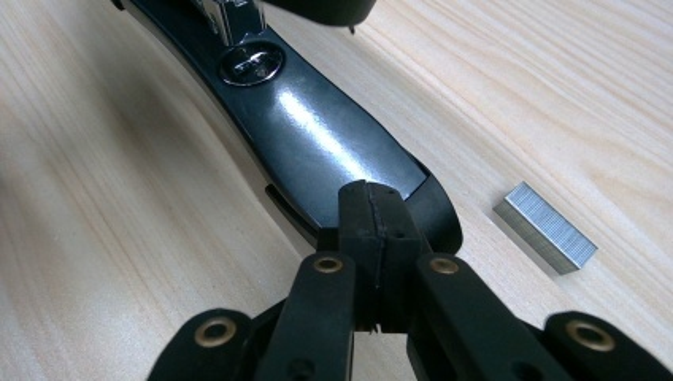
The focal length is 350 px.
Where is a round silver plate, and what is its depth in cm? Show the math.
Pixel: (253, 64)
Endpoints: (221, 64), (281, 64)
Span in pixels = 281 - 221 = 60 px
Real span: about 2.5 cm
Depth = focal length * real span / span in pixels = 350 * 2.5 / 60 = 14.6 cm
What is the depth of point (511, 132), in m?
0.15
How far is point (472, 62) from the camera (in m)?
0.17
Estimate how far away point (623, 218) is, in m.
0.14
